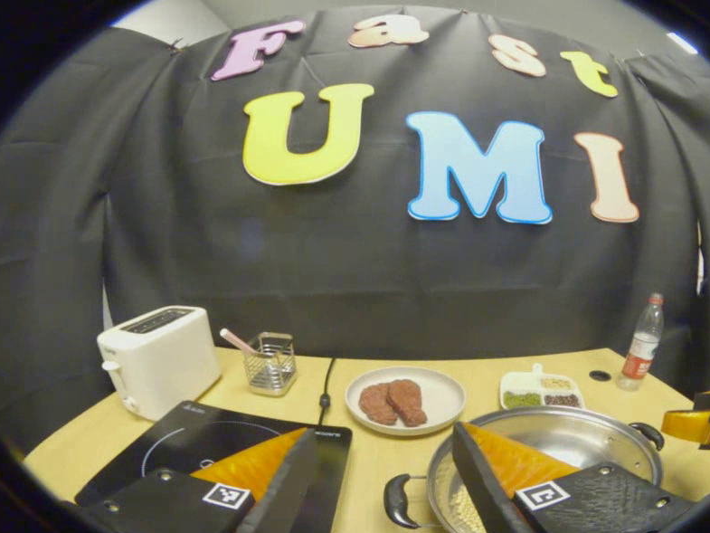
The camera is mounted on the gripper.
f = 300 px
Input: Identify the one closer to the camera: the point at (458, 91) or the white toaster at (158, 359). Answer in a sentence.
Output: Comparing how far the point at (458, 91) and the white toaster at (158, 359) are from the camera, the nearer is the white toaster at (158, 359).
Input: Compare the point at (165, 214) with the point at (542, 231): which one is closer to the camera? Answer in a sentence.
Output: Between the point at (542, 231) and the point at (165, 214), the nearer to the camera turns out to be the point at (542, 231).
Input: Between the point at (360, 98) and the point at (588, 407), what's closest to the camera? Answer in a sentence.
Output: Between the point at (360, 98) and the point at (588, 407), the one closer to the camera is the point at (588, 407).
Input: The point at (162, 207) is how far from the camera? Answer in a sentence.
Output: From the viewpoint of this photo, the point at (162, 207) is 71 centimeters away.
Input: From the camera, how far is the point at (497, 348)? Answer in a sentence.
Output: From where the picture was taken, the point at (497, 348) is about 65 centimeters away.
Input: need distance the point at (360, 98) to the white toaster at (158, 359)
Answer in a sentence.
Output: The direct distance between the point at (360, 98) and the white toaster at (158, 359) works out to 78 centimeters.
Input: How far is the point at (497, 348) away from the point at (162, 207)? Reply in plain English.
Output: Straight-line distance, the point at (497, 348) to the point at (162, 207): 105 centimeters.
